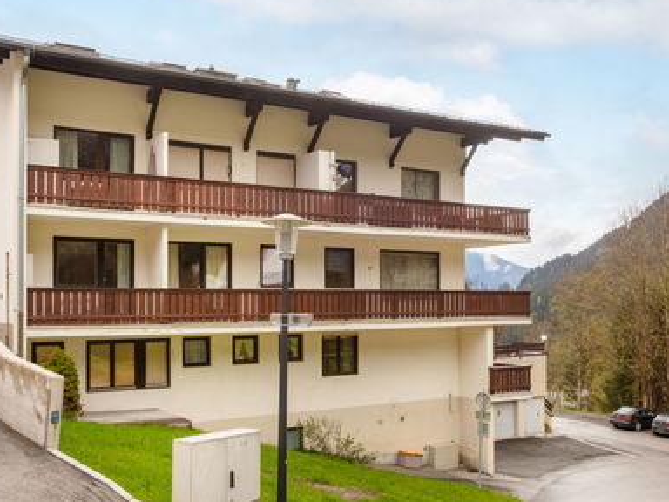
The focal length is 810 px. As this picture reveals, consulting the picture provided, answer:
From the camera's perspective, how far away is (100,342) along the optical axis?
70.4 ft

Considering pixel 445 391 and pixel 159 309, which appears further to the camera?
pixel 445 391

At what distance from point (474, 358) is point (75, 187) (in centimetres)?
1518

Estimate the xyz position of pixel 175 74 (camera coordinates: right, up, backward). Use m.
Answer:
(-4.24, 4.70, -21.35)

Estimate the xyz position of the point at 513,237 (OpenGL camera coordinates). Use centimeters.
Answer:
(598, 45, -2734)

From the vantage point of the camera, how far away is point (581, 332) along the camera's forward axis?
6014 cm

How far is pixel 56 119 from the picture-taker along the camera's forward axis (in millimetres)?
21143

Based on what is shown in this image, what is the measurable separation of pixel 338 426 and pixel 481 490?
510cm

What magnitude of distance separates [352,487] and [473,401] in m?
11.9

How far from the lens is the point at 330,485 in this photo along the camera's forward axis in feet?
56.3

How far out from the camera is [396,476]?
70.0 feet

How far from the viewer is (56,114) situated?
2115 centimetres

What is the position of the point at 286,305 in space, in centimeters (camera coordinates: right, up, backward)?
(-77, -88, -1315)

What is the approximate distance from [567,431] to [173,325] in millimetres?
28028

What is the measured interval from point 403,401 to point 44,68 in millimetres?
15323

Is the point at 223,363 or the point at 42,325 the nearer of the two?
the point at 42,325

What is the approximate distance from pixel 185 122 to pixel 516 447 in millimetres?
20020

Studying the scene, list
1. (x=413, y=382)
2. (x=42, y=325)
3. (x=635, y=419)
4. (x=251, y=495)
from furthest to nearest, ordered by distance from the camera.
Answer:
(x=635, y=419), (x=413, y=382), (x=42, y=325), (x=251, y=495)

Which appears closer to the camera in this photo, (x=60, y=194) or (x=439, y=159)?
(x=60, y=194)

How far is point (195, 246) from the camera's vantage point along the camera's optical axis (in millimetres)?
23234

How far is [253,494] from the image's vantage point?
40.0 feet

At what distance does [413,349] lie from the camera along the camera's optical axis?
27805mm

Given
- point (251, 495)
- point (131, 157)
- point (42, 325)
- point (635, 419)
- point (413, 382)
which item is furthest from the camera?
point (635, 419)
